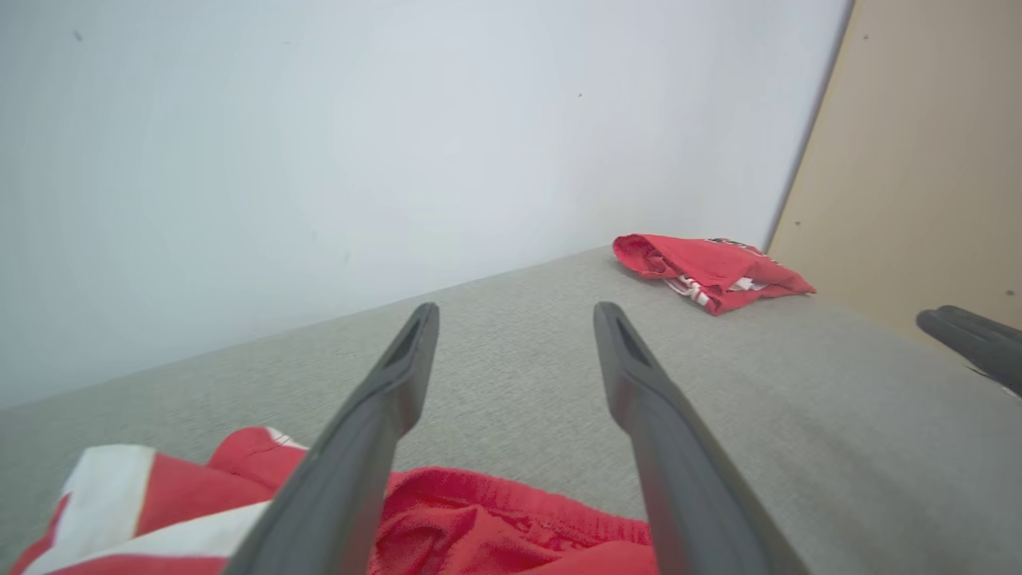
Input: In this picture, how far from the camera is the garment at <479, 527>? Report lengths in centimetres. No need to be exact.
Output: Somewhere near 16 cm.
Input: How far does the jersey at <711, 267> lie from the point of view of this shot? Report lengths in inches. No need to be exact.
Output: Roughly 17 in.
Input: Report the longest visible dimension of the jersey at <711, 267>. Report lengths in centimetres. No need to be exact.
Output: Probably 21 cm.
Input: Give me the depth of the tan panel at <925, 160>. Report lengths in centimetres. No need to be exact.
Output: Approximately 83 cm.
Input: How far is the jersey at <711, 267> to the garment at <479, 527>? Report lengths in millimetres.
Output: Straight line: 385 mm.
